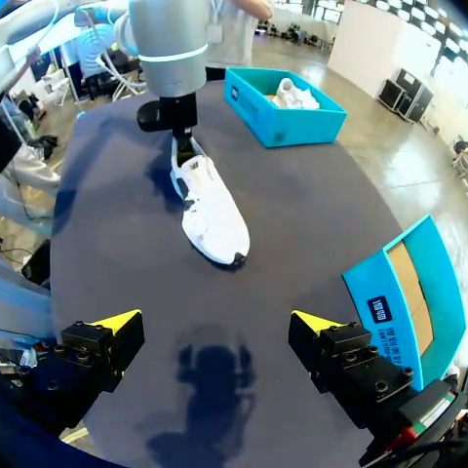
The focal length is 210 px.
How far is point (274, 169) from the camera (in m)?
0.518
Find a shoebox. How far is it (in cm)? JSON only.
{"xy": [278, 127], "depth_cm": 49.0}
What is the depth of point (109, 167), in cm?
51.0
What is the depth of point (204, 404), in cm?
28.0
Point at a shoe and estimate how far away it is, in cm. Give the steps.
Position in the image: (214, 224)
Edge pixels: (183, 213), (228, 191)
Size in the image = sqrt((228 - 183)^2 + (213 - 191)^2) = 50 px
Real size: about 9.4 cm
Distance from the camera = focal length * real size / size in the image = 210 * 9.4 / 50 = 39.5 cm
